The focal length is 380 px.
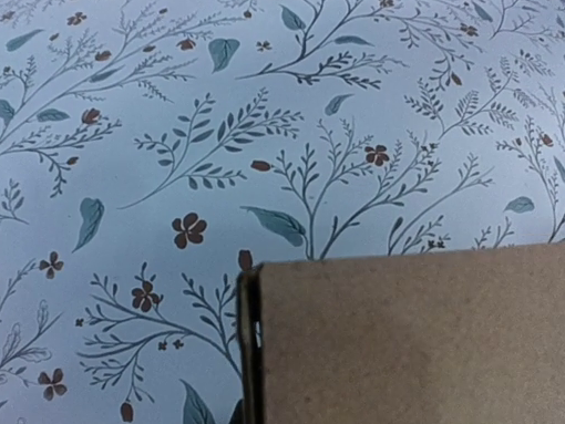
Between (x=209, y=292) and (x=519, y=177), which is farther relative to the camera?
(x=519, y=177)

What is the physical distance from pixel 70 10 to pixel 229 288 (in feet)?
0.83

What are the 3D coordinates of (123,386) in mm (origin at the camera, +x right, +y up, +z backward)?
(-64, -71, -133)

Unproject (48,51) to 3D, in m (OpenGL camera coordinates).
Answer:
(-0.162, 0.114, -0.213)

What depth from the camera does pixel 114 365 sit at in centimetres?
13.6

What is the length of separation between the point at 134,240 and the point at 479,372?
149 mm

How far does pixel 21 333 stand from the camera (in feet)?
0.44

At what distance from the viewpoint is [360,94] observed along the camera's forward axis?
21.5 cm

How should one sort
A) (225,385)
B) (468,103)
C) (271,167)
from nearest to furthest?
1. (225,385)
2. (271,167)
3. (468,103)

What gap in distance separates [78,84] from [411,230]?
0.687 ft

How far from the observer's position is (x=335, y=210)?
179mm

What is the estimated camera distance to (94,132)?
0.18 meters

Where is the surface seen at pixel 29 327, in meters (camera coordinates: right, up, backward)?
(-0.113, -0.051, -0.137)

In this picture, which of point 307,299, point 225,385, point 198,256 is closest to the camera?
point 307,299

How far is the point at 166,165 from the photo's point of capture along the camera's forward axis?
18.0 cm

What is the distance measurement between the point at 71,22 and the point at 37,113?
92 mm

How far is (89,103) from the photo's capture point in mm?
194

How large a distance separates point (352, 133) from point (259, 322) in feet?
0.54

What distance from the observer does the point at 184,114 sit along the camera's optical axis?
196 millimetres

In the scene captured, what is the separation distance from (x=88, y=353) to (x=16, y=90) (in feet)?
0.58

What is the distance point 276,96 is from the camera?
207 millimetres

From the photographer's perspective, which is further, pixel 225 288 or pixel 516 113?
pixel 516 113

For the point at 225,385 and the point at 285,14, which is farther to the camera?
the point at 285,14
